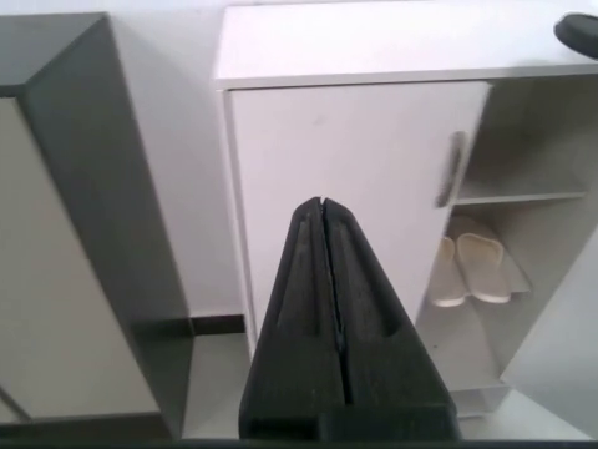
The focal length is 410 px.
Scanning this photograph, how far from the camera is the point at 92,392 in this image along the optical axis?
0.651 meters

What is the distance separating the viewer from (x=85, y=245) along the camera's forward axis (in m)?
0.453

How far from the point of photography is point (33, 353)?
0.570 metres

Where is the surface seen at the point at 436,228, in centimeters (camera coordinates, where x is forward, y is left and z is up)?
(47.4, -15.9, -0.6)

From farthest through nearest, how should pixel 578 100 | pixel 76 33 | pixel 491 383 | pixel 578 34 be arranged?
1. pixel 491 383
2. pixel 578 100
3. pixel 76 33
4. pixel 578 34

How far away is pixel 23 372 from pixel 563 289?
81.7 centimetres

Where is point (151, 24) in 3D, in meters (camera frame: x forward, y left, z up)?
(0.555, 0.204, 0.276)

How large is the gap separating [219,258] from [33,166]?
0.485 metres

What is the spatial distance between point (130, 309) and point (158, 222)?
0.212m

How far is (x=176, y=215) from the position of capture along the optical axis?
0.765m

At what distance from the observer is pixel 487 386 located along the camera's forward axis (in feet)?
2.459

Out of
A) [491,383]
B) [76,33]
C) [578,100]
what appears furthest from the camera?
[491,383]

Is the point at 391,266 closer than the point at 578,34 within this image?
No

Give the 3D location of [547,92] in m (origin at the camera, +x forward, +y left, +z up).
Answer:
(0.637, -0.386, 0.204)

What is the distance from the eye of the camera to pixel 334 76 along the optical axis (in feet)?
1.155

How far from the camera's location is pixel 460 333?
836 millimetres

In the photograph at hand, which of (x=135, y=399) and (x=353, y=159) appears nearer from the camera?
(x=353, y=159)

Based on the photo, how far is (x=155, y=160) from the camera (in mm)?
688

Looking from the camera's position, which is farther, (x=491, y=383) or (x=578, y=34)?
(x=491, y=383)

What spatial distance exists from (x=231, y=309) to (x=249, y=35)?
0.660 metres

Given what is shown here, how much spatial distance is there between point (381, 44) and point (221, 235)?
502mm

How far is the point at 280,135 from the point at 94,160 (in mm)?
246

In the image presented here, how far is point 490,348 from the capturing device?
0.804 meters
